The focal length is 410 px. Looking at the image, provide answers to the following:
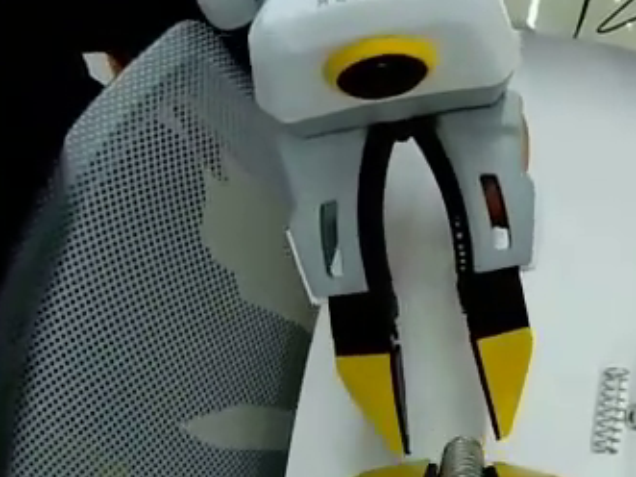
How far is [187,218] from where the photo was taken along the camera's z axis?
0.743ft

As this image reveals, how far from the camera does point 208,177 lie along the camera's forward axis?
0.233 meters

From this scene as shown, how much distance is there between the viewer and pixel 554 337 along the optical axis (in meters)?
0.205

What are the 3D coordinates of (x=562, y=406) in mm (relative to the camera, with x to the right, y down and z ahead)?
(133, 95, 184)

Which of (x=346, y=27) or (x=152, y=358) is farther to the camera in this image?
(x=152, y=358)

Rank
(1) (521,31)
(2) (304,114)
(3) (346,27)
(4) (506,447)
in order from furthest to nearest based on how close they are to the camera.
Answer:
1. (1) (521,31)
2. (4) (506,447)
3. (2) (304,114)
4. (3) (346,27)

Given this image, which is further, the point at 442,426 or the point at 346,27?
the point at 442,426

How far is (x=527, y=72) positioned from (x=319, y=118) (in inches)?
11.38

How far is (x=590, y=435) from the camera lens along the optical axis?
170 millimetres

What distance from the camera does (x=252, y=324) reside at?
258 millimetres

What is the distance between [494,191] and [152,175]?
173 mm

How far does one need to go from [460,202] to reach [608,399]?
0.524 ft

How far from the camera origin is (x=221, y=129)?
9.28 inches

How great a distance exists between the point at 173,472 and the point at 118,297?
10.5cm

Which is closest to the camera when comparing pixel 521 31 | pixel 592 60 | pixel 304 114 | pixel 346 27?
pixel 346 27

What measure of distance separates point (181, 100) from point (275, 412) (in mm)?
204

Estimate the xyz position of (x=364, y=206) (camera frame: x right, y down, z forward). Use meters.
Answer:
(0.016, -0.011, 0.144)

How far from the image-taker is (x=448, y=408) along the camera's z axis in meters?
0.206

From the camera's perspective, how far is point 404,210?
27.9 centimetres

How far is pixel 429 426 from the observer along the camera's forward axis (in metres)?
0.205

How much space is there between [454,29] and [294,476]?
0.778ft

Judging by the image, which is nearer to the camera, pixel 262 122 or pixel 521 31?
pixel 262 122

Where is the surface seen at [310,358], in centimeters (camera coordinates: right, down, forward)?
(-0.7, 7.4, 24.9)
